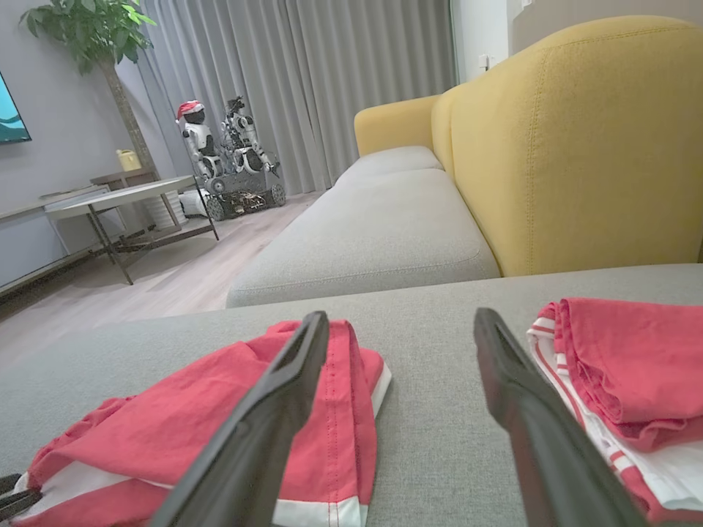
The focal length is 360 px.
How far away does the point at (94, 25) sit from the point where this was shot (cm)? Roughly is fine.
294 centimeters
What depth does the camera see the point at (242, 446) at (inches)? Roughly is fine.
3 inches
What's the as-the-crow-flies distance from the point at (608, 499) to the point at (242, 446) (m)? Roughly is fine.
0.06 meters
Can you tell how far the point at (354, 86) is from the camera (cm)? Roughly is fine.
357 centimeters
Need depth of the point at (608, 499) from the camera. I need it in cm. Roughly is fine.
5 centimeters
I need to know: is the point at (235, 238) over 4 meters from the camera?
no
